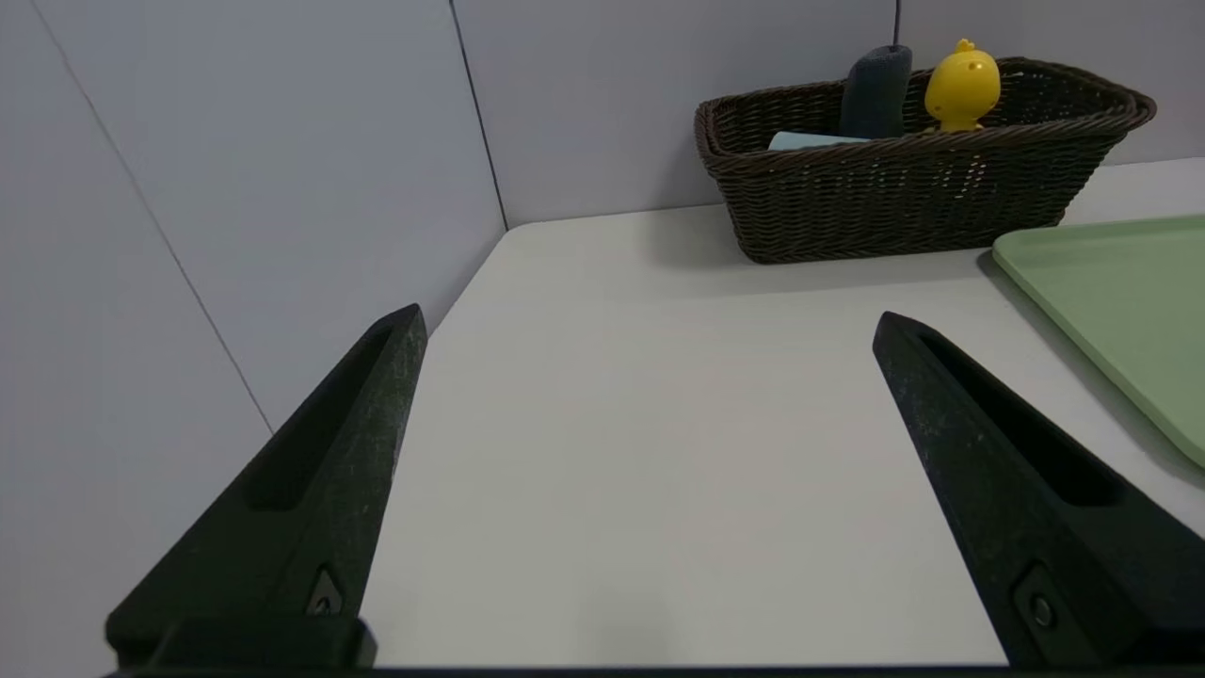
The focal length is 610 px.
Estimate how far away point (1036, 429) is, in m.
0.086
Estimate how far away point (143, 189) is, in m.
0.265
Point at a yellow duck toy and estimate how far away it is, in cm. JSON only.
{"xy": [964, 83], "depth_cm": 45.2}
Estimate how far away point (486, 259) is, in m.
0.606
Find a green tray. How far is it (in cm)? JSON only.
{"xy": [1111, 276], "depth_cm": 39.4}
